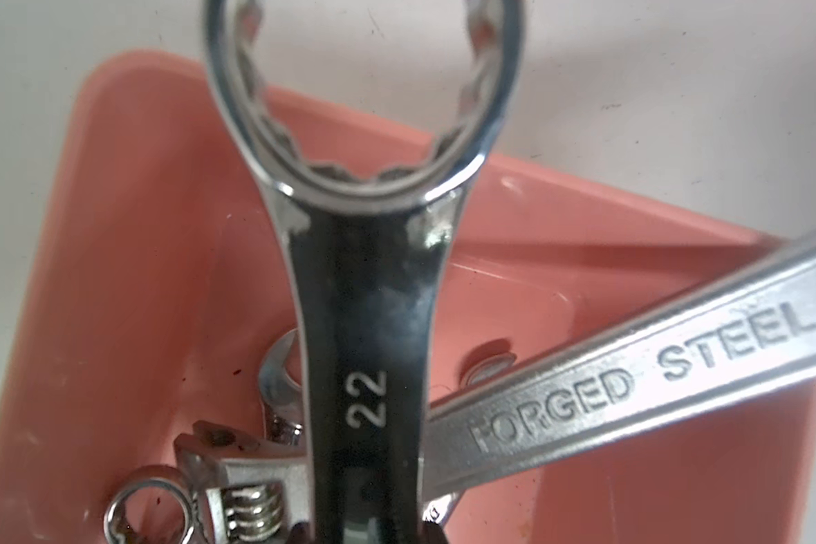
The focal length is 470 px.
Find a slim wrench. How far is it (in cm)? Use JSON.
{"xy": [540, 408], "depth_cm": 10.6}
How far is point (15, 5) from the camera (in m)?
0.158
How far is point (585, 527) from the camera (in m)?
0.151
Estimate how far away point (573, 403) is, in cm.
10.4
